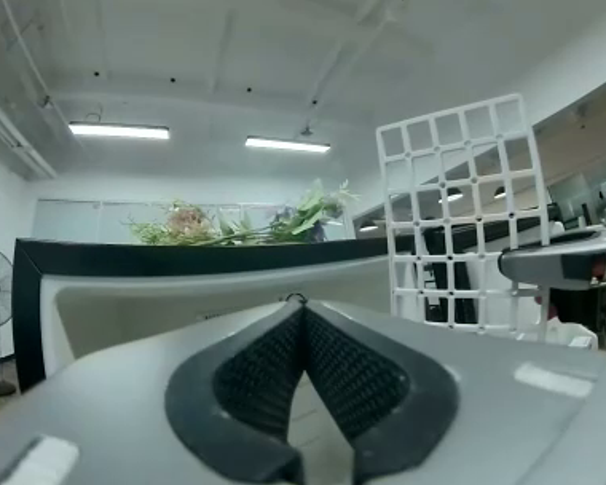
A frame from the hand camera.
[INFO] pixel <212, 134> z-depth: 3.9 m
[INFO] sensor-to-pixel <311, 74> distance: 3.0 m
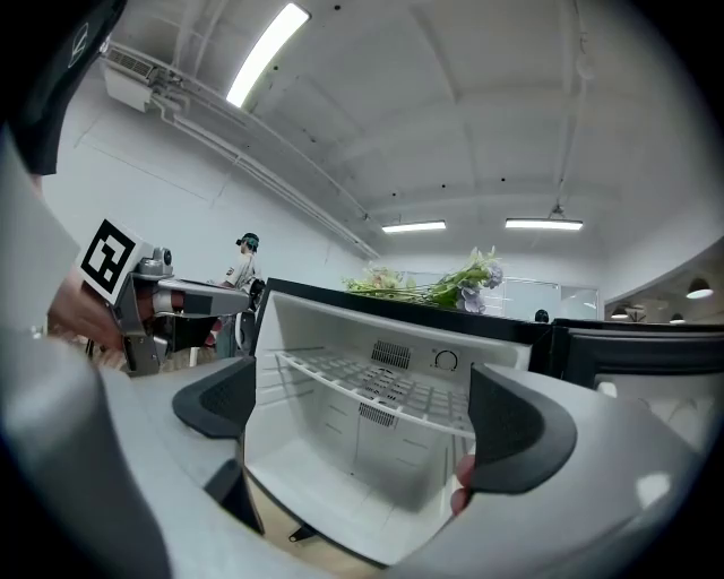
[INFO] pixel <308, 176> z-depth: 3.1 m
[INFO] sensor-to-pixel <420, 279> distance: 4.2 m
